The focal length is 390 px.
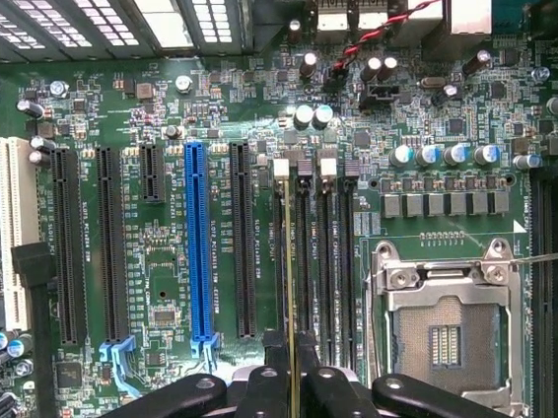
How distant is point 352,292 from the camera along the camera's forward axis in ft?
0.61

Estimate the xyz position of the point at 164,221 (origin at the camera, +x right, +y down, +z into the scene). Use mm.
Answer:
(-55, 6, 184)

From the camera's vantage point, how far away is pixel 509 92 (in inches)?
7.55

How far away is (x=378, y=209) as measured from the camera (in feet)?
0.62

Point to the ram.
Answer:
[290,273]

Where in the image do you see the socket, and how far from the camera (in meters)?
(449, 338), 0.186 meters

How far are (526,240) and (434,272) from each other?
50mm

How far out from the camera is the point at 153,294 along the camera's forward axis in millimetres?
183

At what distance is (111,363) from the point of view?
0.18 meters

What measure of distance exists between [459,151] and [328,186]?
0.06m

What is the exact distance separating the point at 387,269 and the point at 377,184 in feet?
0.13

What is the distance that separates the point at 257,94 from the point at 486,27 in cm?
10.0

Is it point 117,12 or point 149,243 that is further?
point 149,243

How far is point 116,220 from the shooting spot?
0.18 meters

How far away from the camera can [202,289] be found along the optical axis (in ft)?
0.58

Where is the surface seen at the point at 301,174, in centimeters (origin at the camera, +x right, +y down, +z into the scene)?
(0.9, -1.4, 16.8)

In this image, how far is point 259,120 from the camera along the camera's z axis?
0.19m

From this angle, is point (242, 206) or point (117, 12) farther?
point (242, 206)
